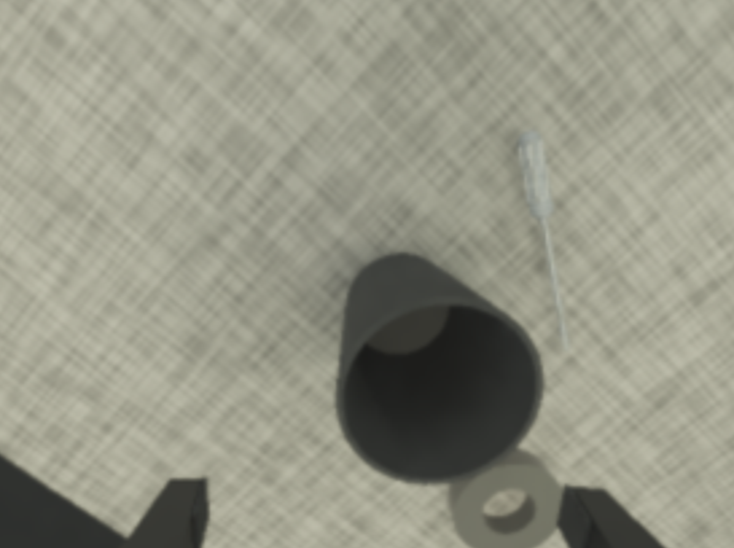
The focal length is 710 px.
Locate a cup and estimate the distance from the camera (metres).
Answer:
[431, 374], 0.369 metres

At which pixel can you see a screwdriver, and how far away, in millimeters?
(541, 210), 374 millimeters

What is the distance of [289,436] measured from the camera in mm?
407

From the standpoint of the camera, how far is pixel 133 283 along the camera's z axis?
0.372m

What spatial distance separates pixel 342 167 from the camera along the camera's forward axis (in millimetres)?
368

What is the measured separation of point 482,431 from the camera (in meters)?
0.313

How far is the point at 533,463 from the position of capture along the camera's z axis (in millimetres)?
411

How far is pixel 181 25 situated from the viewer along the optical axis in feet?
1.124

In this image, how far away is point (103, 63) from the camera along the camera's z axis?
343mm

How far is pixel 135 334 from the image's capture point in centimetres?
37.9
